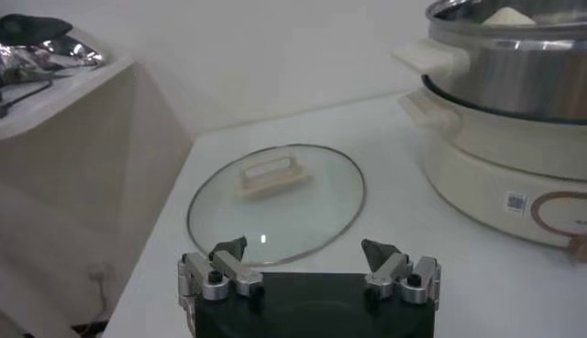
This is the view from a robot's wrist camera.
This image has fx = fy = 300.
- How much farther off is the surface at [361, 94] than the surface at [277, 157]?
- 9 inches
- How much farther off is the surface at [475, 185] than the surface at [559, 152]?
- 3 inches
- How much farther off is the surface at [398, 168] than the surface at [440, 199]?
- 3 inches
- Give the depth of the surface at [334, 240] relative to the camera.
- 15 inches
